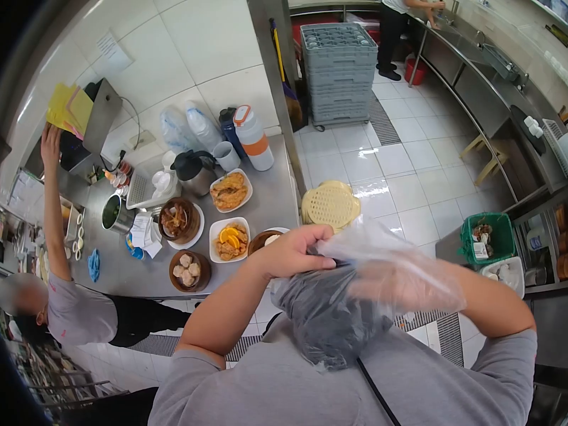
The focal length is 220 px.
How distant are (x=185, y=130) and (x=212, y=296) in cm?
59.6

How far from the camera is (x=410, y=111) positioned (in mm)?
1785

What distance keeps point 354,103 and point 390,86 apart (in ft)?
2.875

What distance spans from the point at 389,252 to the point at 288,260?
0.154m

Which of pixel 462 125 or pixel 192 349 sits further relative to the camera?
pixel 462 125

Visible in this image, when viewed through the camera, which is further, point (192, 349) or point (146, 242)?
point (146, 242)

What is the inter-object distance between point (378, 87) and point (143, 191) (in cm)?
239.7

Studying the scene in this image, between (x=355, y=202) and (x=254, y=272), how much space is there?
0.949 m

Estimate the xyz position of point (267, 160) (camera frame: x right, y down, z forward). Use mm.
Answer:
(-64, -198, 811)

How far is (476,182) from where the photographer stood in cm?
135.8

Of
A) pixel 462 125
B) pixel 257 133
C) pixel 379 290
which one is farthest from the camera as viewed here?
pixel 462 125

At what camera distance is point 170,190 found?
2.519ft

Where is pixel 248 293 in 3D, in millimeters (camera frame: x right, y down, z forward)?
(-64, 137, 355)

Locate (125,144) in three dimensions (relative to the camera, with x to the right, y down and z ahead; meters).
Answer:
(-0.717, -0.292, 0.748)

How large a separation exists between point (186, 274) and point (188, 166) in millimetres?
380

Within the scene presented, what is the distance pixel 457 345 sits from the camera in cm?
105.2

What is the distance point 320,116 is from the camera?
1.677 metres

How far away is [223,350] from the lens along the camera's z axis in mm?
353

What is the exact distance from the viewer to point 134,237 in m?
0.759

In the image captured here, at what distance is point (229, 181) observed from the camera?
0.734 meters

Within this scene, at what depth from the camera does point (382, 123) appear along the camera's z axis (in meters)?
1.809

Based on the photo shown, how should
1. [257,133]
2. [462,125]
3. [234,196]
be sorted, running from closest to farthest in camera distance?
1. [257,133]
2. [234,196]
3. [462,125]

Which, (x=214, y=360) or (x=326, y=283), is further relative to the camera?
(x=214, y=360)
